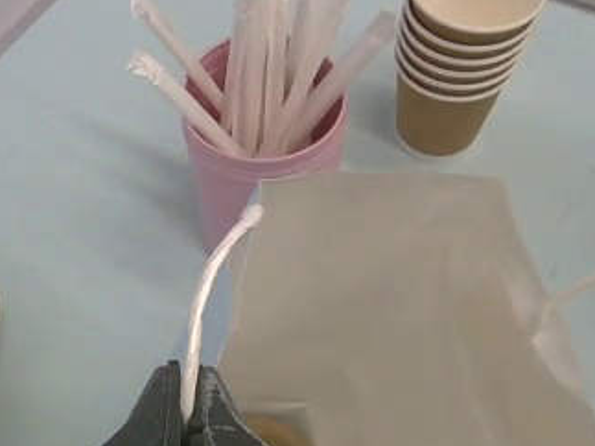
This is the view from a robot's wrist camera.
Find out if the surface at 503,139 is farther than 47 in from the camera no
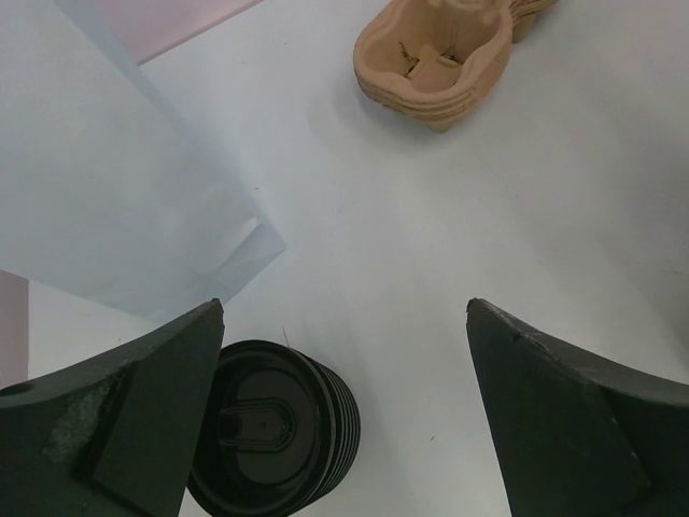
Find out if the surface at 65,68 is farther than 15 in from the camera no
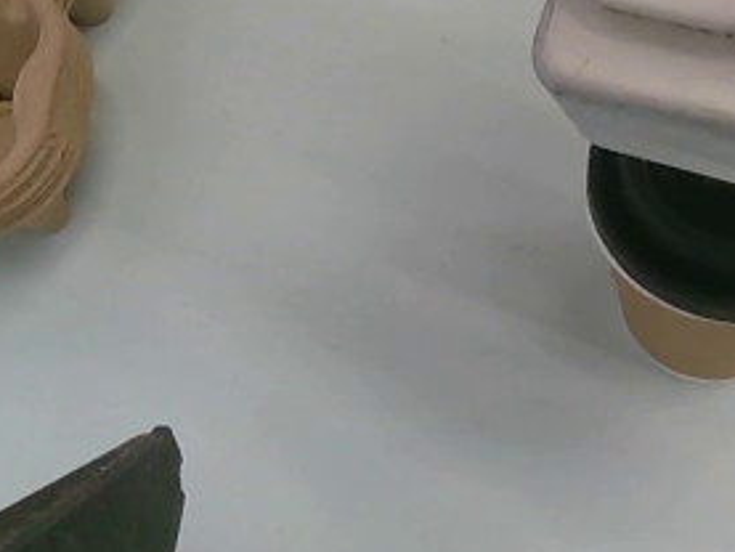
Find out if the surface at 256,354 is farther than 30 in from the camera no
